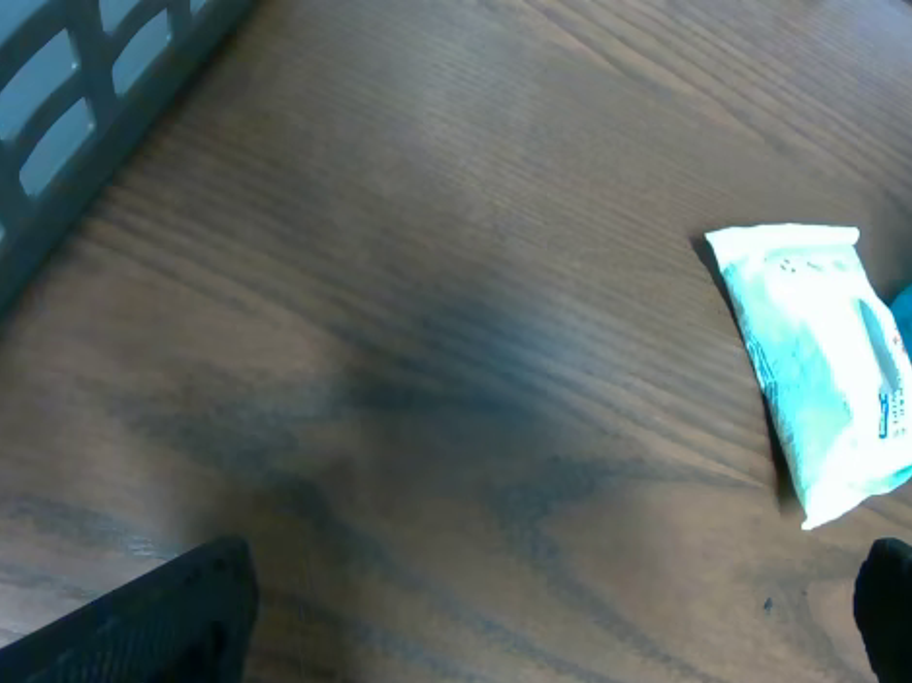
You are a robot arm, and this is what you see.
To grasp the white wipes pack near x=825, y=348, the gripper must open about 2.2 in.
